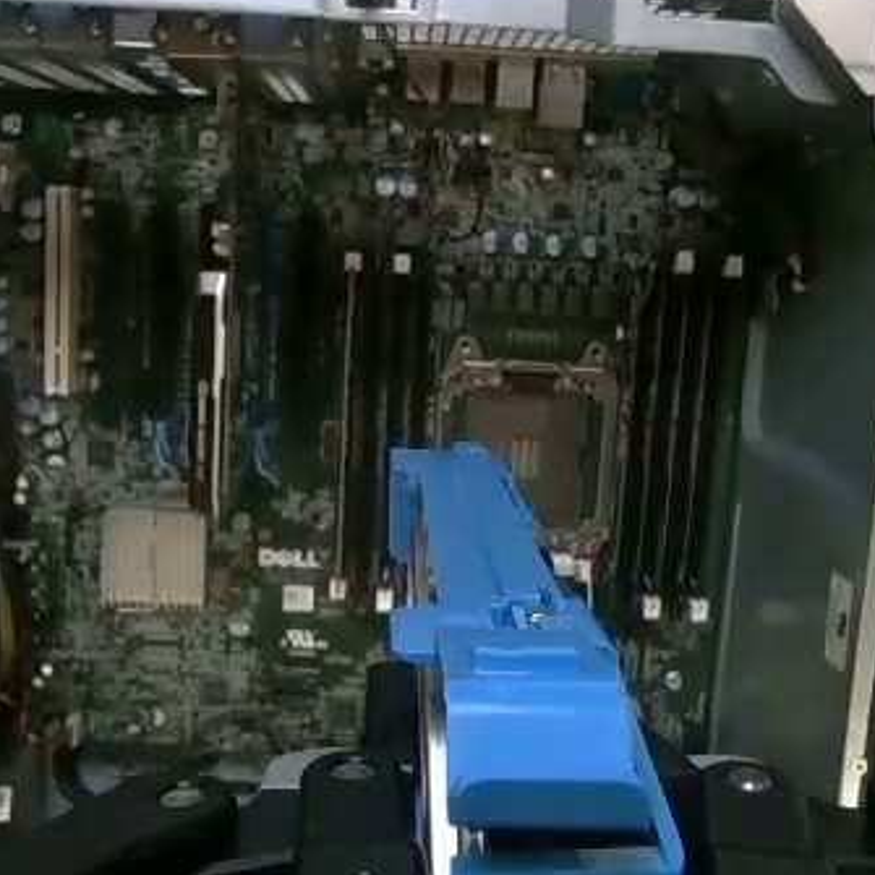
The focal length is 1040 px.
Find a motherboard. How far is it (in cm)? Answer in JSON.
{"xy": [207, 568], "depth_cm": 45.9}
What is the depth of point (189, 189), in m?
0.435
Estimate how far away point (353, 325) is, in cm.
44.1
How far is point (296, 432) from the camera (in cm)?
45.0
